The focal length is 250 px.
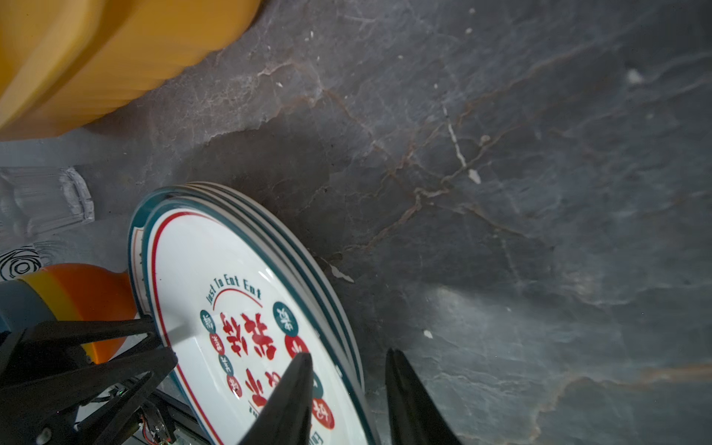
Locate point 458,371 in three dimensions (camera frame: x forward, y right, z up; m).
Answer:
(0.126, 0.057, -0.071)

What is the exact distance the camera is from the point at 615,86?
0.075 meters

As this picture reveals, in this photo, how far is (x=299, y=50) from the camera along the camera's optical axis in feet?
0.390

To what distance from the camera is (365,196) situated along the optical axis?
0.407 feet

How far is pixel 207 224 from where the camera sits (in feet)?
0.462

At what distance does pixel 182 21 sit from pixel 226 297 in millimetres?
139

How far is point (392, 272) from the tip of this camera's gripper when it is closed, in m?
0.049

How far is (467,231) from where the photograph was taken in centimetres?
10.6

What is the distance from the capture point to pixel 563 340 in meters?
0.100

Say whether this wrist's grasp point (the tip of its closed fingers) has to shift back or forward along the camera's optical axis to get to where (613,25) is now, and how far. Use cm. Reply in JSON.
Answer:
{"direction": "back", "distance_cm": 2.2}

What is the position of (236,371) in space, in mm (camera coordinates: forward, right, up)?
(187, -84, -106)

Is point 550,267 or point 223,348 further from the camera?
point 223,348

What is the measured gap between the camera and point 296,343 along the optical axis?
13.7 cm

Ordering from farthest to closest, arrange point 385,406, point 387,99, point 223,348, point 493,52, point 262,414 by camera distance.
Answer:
point 223,348 → point 385,406 → point 387,99 → point 493,52 → point 262,414

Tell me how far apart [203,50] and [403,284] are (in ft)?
0.487

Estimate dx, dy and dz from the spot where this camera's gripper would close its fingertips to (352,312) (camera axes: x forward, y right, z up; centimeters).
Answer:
(5.4, 0.4, 0.0)

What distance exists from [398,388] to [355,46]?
12.2 cm

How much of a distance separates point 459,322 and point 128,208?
1.019 feet

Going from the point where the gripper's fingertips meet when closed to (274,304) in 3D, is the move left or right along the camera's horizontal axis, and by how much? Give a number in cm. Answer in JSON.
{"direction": "left", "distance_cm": 4.0}

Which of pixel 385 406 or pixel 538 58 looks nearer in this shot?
pixel 538 58

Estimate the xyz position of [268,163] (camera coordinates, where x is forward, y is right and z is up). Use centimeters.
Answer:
(14.8, -4.7, 3.2)

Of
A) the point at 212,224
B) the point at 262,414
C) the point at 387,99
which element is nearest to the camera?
the point at 262,414

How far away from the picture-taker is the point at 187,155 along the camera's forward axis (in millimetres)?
181

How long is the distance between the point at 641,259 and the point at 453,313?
2.62 inches

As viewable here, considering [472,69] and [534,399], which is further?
[534,399]

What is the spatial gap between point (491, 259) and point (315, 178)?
0.300ft

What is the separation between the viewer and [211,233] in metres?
0.144
